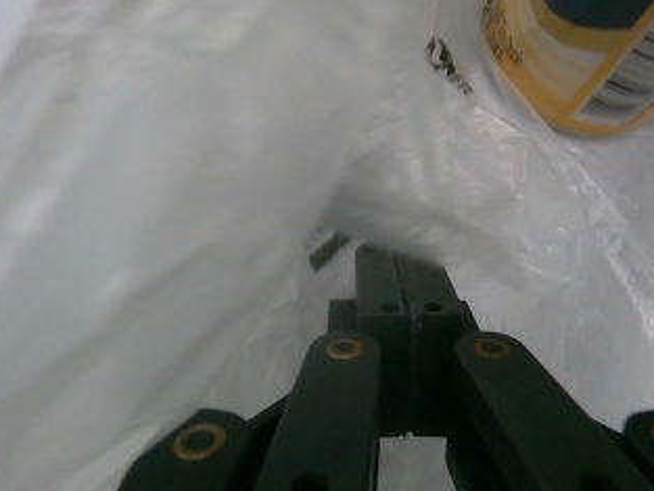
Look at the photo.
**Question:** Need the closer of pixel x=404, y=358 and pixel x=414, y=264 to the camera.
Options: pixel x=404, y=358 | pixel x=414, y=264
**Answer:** pixel x=404, y=358

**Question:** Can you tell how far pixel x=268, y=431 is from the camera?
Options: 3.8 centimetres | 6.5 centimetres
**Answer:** 6.5 centimetres

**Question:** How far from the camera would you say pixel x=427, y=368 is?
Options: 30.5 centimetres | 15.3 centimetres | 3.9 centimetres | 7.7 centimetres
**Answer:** 7.7 centimetres

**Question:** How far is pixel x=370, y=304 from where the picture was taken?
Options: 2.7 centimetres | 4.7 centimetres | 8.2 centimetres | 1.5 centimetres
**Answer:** 8.2 centimetres

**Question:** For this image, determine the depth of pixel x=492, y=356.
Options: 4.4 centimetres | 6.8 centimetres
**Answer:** 6.8 centimetres

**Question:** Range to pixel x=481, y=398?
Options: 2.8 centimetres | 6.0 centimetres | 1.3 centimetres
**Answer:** 6.0 centimetres

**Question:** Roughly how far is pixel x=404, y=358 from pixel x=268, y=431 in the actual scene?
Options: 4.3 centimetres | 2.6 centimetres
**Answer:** 2.6 centimetres

